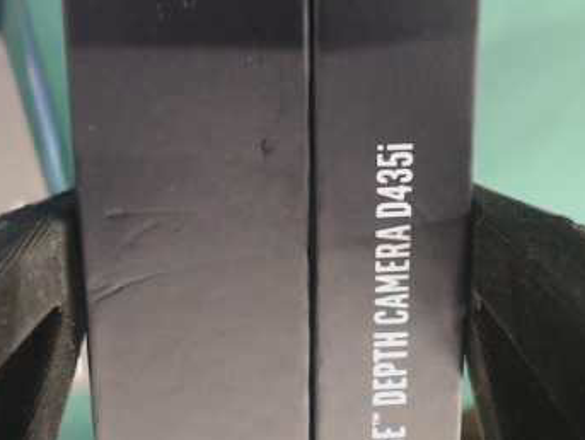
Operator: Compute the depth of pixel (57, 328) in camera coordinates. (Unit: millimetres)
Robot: 151 mm
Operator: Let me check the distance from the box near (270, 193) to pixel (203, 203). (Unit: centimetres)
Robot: 0.9 cm
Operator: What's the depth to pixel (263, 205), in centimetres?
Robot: 14.8 cm
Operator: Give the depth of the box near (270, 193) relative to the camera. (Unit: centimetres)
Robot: 14.7 cm
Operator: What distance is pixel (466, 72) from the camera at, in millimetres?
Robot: 144 mm
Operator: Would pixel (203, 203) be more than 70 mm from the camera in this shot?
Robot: Yes
